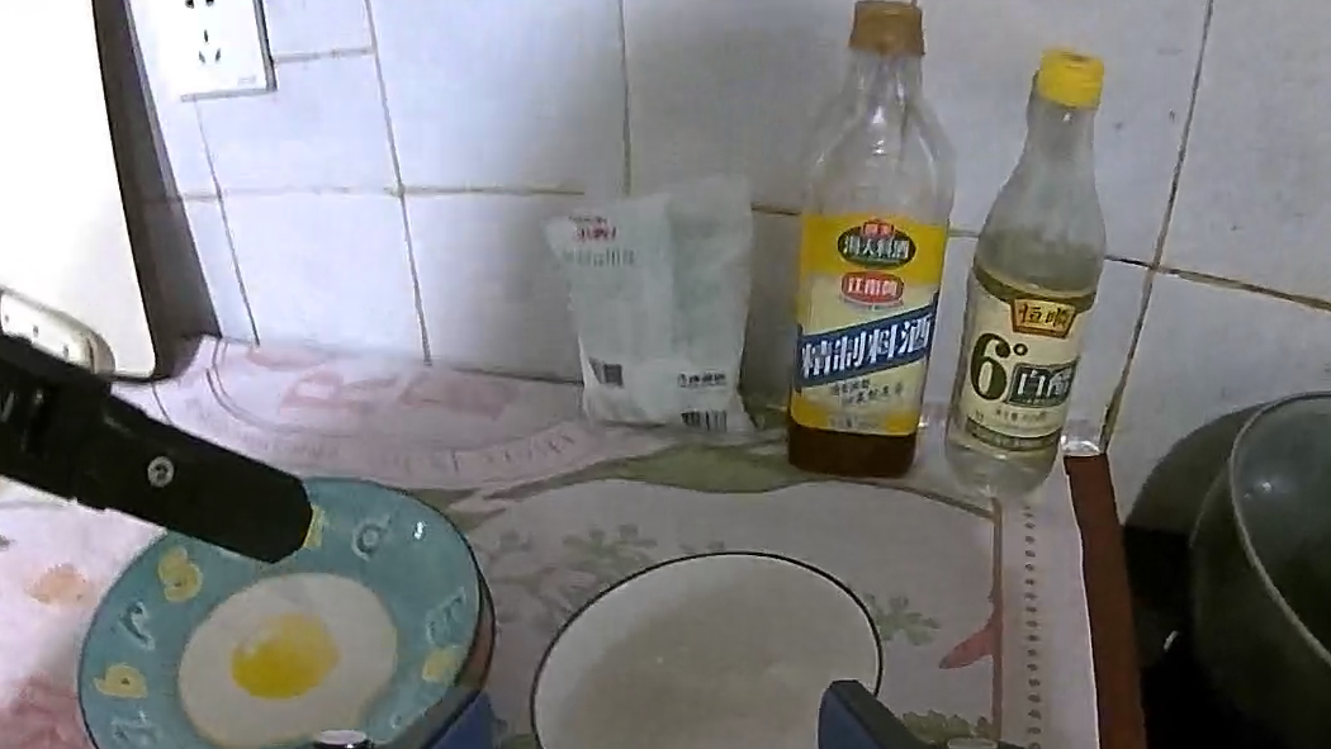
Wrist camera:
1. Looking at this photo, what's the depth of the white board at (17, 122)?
55.4 centimeters.
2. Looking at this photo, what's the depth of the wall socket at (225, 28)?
50.9 centimeters.
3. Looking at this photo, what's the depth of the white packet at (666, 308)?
53.4 centimeters.
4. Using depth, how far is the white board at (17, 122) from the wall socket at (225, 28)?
21.1 centimeters.
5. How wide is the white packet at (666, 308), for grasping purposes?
10.6 centimeters.
